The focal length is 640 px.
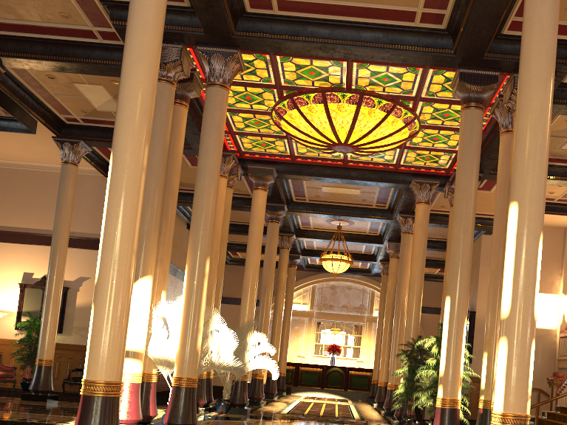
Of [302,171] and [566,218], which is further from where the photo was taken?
[566,218]

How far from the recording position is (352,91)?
11772 mm

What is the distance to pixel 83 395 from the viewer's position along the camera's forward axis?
605 centimetres

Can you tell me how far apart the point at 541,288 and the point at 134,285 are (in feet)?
47.3

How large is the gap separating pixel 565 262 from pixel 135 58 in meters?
16.7

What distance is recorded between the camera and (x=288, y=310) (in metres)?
26.6

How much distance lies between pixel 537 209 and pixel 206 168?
17.7 feet

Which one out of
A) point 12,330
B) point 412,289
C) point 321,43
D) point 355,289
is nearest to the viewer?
point 321,43

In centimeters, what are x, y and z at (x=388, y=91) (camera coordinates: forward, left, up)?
(1181, -184, 211)

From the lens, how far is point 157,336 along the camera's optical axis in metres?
9.99

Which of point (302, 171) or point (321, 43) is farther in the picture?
point (302, 171)

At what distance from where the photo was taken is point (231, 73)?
10484 mm

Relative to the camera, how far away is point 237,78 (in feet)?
39.6

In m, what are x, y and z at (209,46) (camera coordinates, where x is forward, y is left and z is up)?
(10.36, 1.11, 2.43)

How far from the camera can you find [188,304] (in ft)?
31.5

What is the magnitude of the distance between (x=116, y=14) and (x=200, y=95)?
201cm

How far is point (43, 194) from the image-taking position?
19.2 metres

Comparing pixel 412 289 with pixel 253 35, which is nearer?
pixel 253 35

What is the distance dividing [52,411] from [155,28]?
26.8 feet

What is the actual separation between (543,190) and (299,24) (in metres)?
5.04

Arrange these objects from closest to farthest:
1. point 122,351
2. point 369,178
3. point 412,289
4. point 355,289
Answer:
point 122,351 < point 412,289 < point 369,178 < point 355,289

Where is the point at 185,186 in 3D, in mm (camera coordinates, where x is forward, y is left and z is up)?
(19611, 2841, 712)

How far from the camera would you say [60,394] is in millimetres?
16828
